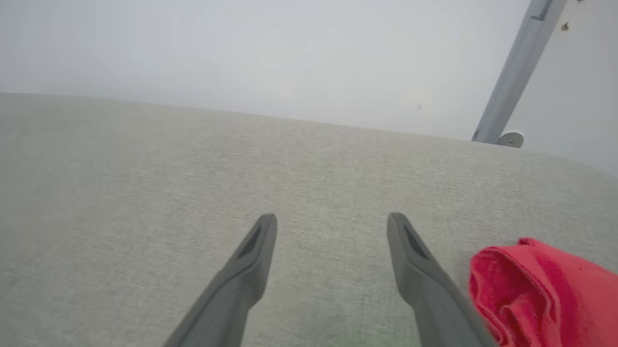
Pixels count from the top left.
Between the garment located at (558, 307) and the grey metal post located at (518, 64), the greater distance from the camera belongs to the grey metal post.
